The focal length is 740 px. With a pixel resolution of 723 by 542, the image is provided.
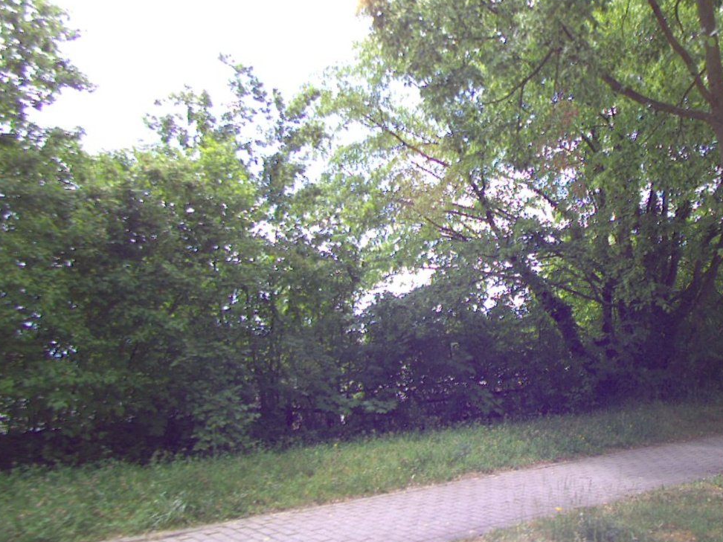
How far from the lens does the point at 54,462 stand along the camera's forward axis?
8.22m

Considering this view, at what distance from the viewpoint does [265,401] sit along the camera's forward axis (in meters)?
11.6

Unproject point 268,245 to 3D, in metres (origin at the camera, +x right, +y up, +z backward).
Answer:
(-1.26, 0.32, -10.34)

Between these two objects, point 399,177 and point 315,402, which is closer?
point 315,402

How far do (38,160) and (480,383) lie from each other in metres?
9.10

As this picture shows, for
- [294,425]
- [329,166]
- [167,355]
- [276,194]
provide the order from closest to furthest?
1. [167,355]
2. [294,425]
3. [276,194]
4. [329,166]

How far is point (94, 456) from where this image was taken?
8.22 m

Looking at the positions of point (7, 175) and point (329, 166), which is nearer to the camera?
point (7, 175)

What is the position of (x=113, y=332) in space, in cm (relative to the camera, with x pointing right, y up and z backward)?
(-252, -62, -779)

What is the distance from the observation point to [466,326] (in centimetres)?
1378

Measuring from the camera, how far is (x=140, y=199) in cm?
889

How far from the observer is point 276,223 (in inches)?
479

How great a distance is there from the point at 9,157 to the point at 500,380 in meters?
8.96

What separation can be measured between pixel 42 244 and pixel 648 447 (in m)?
7.00

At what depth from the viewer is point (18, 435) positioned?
8618 millimetres

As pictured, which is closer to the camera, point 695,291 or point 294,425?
point 294,425

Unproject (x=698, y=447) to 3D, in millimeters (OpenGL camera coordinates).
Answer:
(4091, -2055, -8525)

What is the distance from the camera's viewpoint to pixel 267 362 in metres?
11.6

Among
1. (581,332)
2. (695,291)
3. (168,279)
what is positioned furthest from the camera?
(581,332)

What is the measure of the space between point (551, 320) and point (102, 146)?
10.2 m

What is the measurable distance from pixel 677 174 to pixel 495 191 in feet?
23.2

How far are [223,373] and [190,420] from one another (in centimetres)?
89

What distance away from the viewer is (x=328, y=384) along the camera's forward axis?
11223 mm
